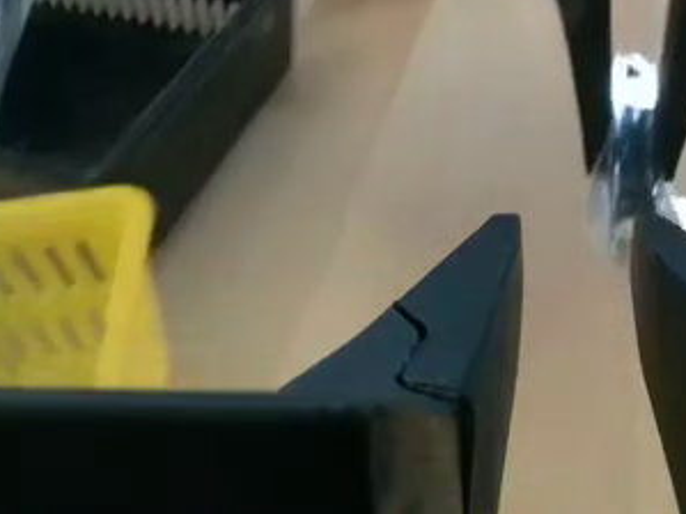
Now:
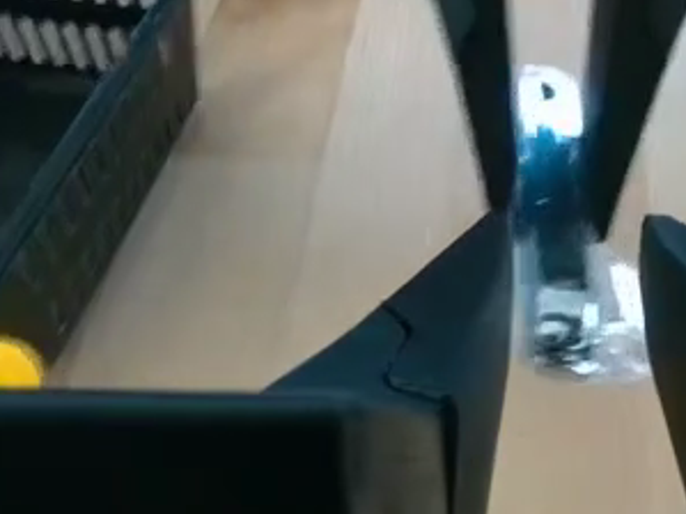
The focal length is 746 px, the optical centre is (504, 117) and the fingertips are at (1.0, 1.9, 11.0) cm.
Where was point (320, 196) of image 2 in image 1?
[381, 146]
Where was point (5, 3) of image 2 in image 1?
out of view
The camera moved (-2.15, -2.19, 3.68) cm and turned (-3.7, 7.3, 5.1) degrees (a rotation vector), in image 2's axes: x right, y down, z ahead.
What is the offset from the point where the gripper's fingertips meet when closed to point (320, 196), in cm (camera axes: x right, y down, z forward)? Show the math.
Same point in image 1: (381, 146)
Lens distortion: small
Corrected for the turn = (381, 146) rotated by (3.7, -7.3, -5.1) degrees = (282, 113)
Disparity in y = 113 - 196 = -83 px
Pixels from centre = 113 - 117 = -4 px
Depth = (focal length * move down - pixels from centre * move ahead) / disparity = (746 * (-2.19) - (-4) * 3.68) / (-83) = (-1633.74 - (-14.72)) / (-83) = -1619.02 / (-83) = 19.5 cm
Right of the camera = (x - centre x) * depth / focal length = (320 - 504) * 19.5 / 746 = -4.8 cm
Down from the camera = (y - centre y) * depth / focal length = (196 - 117) * 19.5 / 746 = 2.1 cm
From the fingertips = (right, down, depth) - fingertips = (-4.8, 2.1, 19.5) - (1.0, 1.9, 11.0) = (-5.8, 0.2, 8.5) cm
Between the fingers? no
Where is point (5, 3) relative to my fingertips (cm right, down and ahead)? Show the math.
Same point in image 1: out of view, so can't triangulate
Estimated depth ~ 21.0 cm
Right of the camera ~ -14.2 cm
Down from the camera ~ -3.2 cm
From the fingertips = (right, down, depth) - fingertips = (-14.2, -3.2, 21.0) - (1.0, 1.9, 11.0) = (-15.2, -5.1, 10.0) cm
Between the fingers? no
